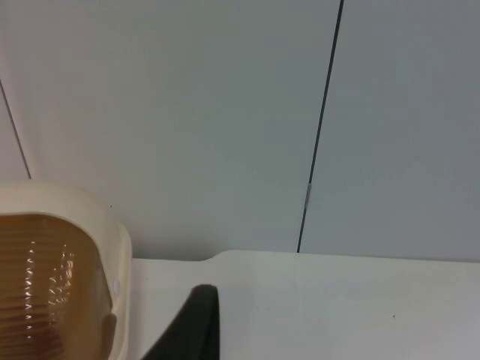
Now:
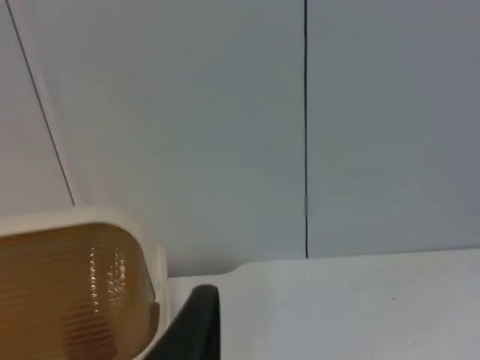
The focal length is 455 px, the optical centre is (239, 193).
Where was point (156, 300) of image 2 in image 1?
[112, 311]
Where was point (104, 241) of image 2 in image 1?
[49, 234]
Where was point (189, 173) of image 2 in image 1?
[171, 143]
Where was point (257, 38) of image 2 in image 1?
out of view
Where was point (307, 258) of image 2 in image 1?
[297, 251]
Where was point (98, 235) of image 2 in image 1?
[41, 226]
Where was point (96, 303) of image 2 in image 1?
[29, 317]
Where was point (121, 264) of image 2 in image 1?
[68, 267]
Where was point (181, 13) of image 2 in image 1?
out of view
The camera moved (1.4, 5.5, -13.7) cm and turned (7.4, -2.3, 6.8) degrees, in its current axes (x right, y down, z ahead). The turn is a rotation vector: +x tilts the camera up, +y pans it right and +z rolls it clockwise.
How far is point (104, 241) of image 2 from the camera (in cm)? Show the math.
Match in image 1: (49, 234)
Lens distortion: small
With the camera's turn undone = (49, 234) rotated by (-7.4, 2.3, -6.8) degrees = (76, 315)
Parallax in y = 315 - 241 = 74 px
Pixels from centre = 315 - 193 = 122 px
Depth = (focal length * move down - pixels from centre * move ahead) / parallax = (455 * 5.5 - 122 * (-13.7)) / 74 = (2502.5 - (-1671.4)) / 74 = 4173.9 / 74 = 56.4 cm
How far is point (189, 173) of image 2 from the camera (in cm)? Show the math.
Match in image 1: (171, 143)
Lens distortion: small
With the camera's turn undone = (171, 143) rotated by (-7.4, 2.3, -6.8) degrees = (188, 209)
Parallax in y = 209 - 173 = 36 px
Pixels from centre = 209 - 193 = 16 px
Depth = (focal length * move down - pixels from centre * move ahead) / parallax = (455 * 5.5 - 16 * (-13.7)) / 36 = (2502.5 - (-219.2)) / 36 = 2721.7 / 36 = 75.6 cm
